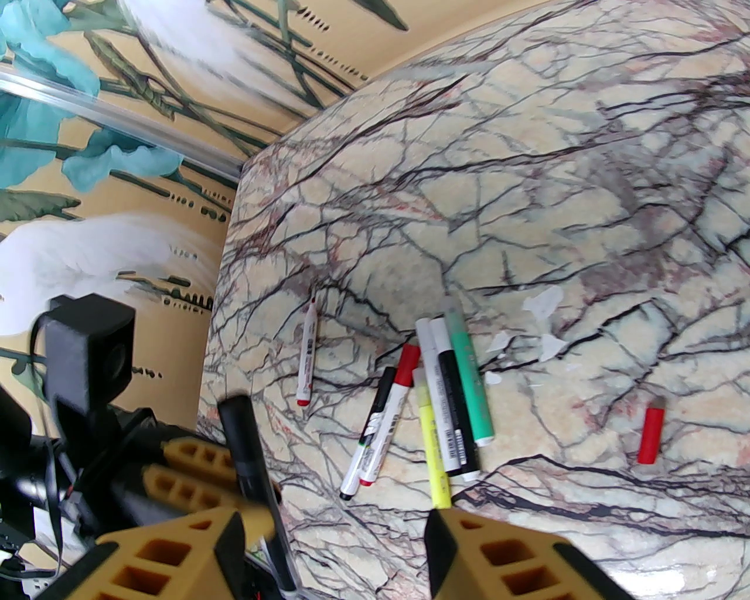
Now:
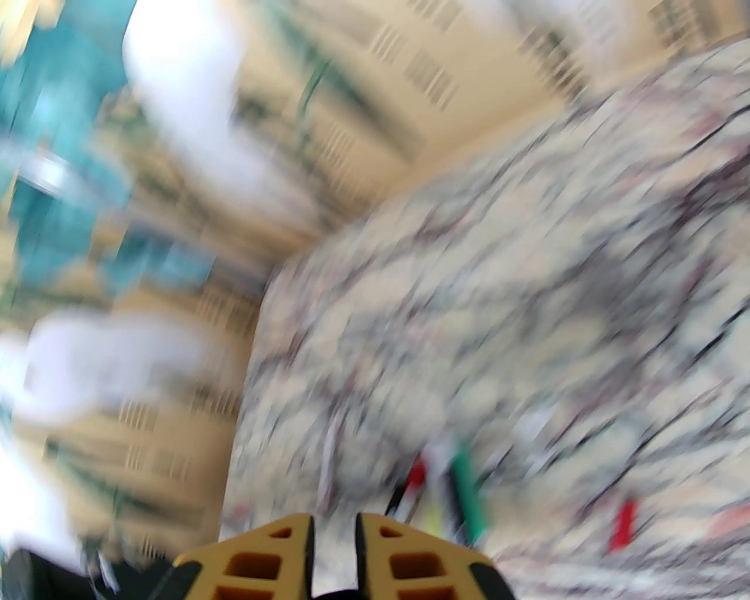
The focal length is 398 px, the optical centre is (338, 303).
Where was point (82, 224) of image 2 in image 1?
[50, 120]
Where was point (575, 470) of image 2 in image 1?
[595, 354]
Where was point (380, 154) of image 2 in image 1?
[368, 22]
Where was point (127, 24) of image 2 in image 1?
out of view
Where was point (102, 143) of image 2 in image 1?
[72, 34]
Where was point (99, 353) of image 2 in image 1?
[68, 248]
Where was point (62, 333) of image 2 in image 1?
[29, 233]
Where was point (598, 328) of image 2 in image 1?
[615, 197]
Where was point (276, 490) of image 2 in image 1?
[254, 380]
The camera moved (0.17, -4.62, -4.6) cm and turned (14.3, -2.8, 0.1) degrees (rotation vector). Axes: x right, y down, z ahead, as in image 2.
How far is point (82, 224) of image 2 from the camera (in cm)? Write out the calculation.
Same point in image 1: (50, 120)
Lens distortion: too large to triangulate
Estimated depth ≈ 70.2 cm
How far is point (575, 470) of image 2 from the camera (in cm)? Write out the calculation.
Same point in image 1: (595, 354)
Lens distortion: too large to triangulate
Estimated depth ≈ 26.3 cm
